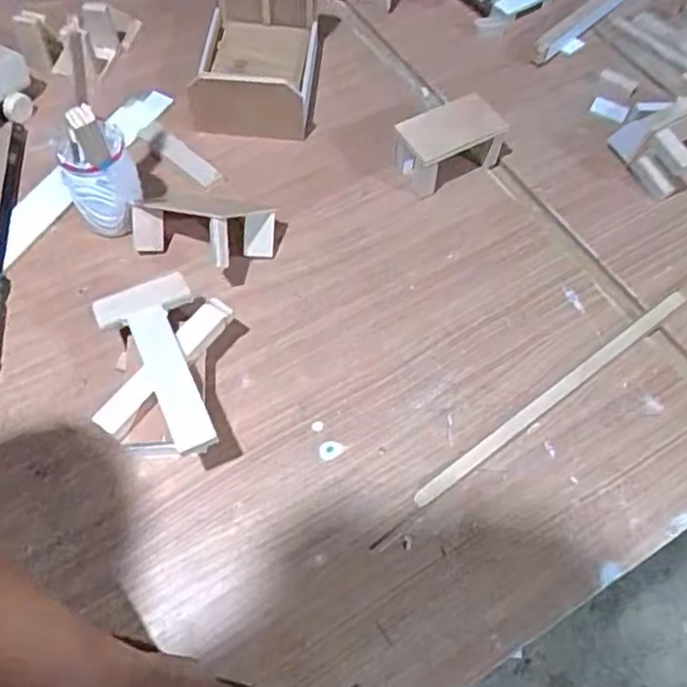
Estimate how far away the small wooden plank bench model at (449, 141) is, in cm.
70.8
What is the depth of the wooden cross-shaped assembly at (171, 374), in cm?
56.2
